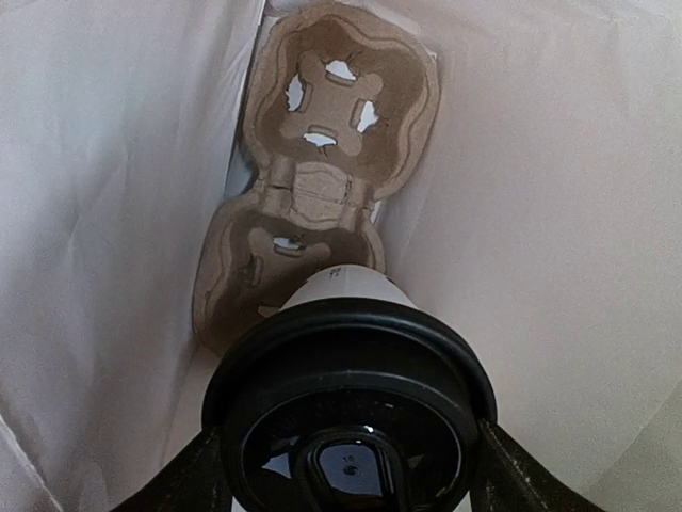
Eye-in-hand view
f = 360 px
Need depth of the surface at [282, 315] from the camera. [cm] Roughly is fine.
9cm
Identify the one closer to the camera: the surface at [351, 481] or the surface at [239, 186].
the surface at [351, 481]
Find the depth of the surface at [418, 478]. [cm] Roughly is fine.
8cm
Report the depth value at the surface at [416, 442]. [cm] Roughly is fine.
8cm
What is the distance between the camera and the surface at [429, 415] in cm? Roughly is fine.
8cm
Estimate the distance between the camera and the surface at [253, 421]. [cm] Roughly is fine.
8cm
